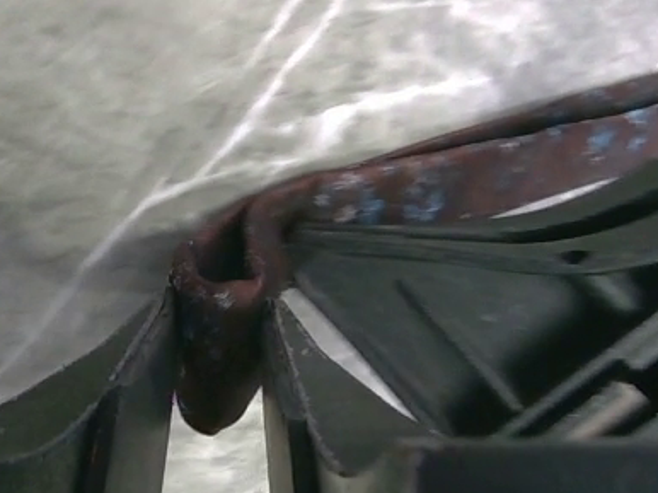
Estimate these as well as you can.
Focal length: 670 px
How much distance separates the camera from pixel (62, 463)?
6 centimeters
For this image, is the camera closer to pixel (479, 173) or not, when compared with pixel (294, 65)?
no
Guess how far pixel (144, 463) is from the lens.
11 centimeters
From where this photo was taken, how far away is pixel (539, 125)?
29 centimeters
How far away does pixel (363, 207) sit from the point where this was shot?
22 centimeters
